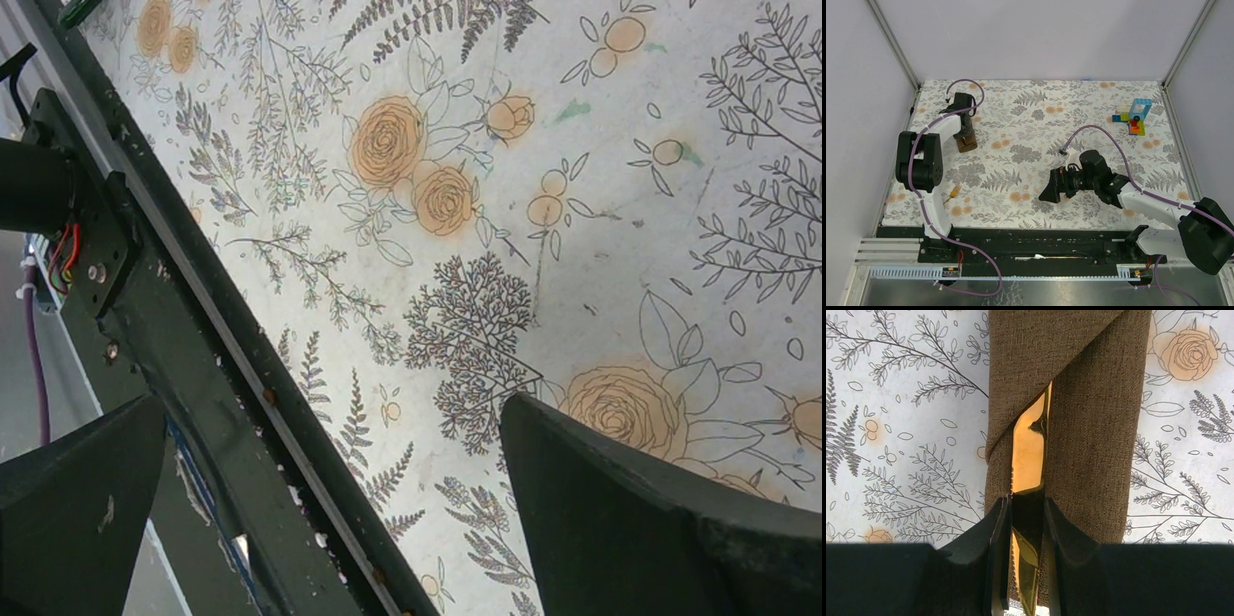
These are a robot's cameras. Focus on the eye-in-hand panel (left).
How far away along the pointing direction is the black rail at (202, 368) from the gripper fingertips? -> About 12.2 cm.
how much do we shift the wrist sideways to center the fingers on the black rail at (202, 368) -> 7.7 cm left.
